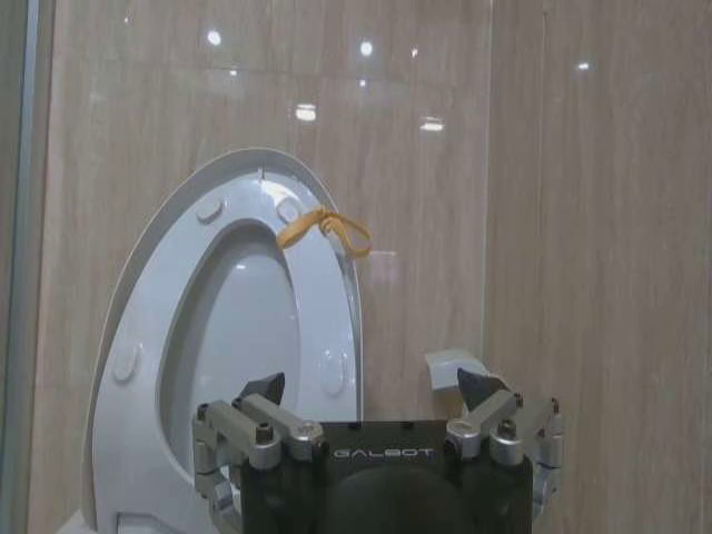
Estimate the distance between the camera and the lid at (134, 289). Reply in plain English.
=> Close to 55.7 centimeters.
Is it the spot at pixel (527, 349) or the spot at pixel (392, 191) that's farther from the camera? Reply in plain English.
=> The spot at pixel (392, 191) is farther.
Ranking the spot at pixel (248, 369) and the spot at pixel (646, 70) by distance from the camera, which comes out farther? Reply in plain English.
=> The more distant is the spot at pixel (248, 369).
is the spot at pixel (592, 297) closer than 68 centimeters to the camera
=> yes
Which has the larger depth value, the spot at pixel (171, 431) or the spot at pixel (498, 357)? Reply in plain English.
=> The spot at pixel (498, 357) is the farther one.
